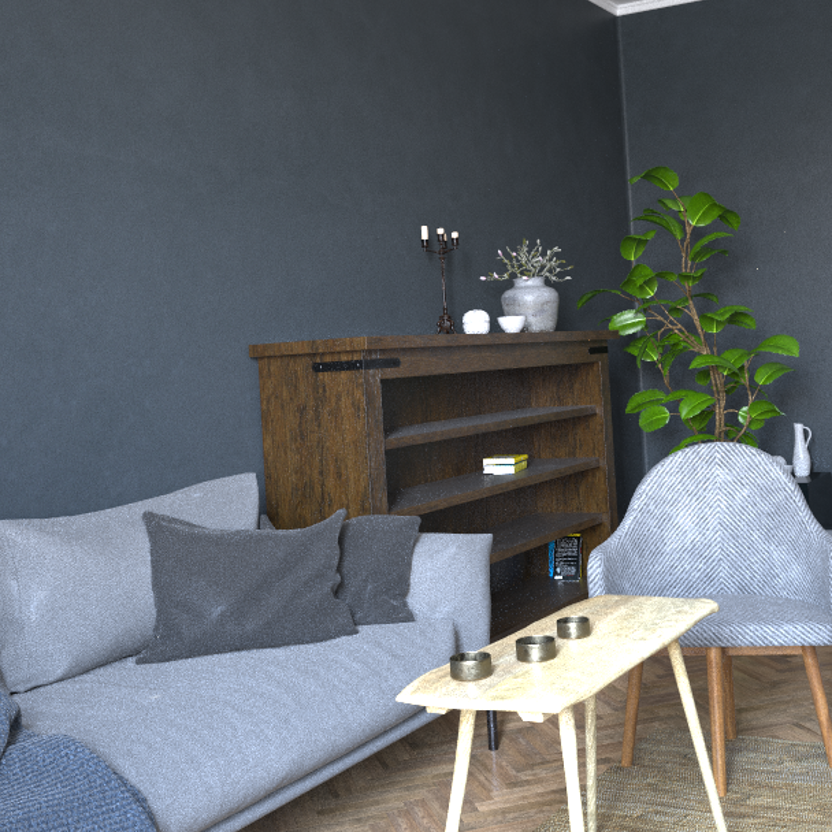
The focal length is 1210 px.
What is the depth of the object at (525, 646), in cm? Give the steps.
Edges: (451, 675), (591, 627)
Physical size: about 26.6 cm
Apparent size = sqrt((591 - 451)^2 + (675 - 627)^2) = 148 px
Distance = focal length * physical size / apparent size = 1210 * 26.6 / 148 = 217.5 cm
